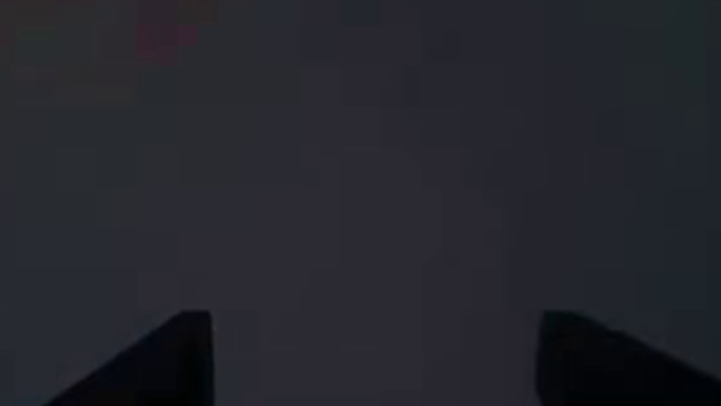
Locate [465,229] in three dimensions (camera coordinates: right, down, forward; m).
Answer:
(0.030, 0.008, 0.241)

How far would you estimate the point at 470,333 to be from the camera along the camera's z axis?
23.9 centimetres

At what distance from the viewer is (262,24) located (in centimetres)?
26.9

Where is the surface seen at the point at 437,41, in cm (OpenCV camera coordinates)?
(2.2, -4.8, 24.7)

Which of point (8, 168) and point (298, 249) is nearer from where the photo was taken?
point (298, 249)

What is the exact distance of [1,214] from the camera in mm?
310

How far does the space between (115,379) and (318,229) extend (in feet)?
0.58

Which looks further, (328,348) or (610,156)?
(328,348)

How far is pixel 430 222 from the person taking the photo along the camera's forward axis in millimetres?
245

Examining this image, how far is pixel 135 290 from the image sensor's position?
11.20 inches

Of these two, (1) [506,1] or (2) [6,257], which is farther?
(2) [6,257]

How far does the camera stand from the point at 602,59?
229 millimetres

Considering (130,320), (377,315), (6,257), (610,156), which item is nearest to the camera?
(610,156)

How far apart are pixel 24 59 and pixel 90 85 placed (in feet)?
0.11

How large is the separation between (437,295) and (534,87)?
0.215 ft

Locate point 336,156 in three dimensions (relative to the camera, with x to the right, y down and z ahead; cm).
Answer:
(-0.8, -1.5, 25.8)

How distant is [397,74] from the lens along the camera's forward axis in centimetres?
25.1

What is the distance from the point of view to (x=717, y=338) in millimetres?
216

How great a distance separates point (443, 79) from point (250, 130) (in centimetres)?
6.6

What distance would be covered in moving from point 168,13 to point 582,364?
0.23m

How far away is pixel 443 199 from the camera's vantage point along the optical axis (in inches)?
9.62

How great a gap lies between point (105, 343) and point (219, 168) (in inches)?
3.03

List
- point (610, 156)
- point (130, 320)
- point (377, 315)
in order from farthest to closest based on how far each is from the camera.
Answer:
point (130, 320) → point (377, 315) → point (610, 156)
